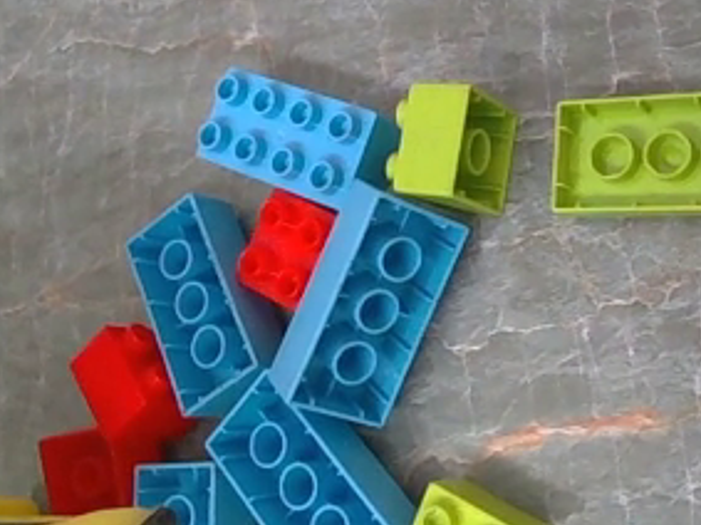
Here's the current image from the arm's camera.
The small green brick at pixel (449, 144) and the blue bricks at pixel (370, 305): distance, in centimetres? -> 5.2
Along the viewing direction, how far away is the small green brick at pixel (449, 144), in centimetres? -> 26.2
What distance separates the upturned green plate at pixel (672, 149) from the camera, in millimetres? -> 248
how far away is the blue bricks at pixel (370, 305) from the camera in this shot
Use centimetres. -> 27.9
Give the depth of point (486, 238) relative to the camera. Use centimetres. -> 28.7
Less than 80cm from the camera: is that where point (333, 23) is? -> yes
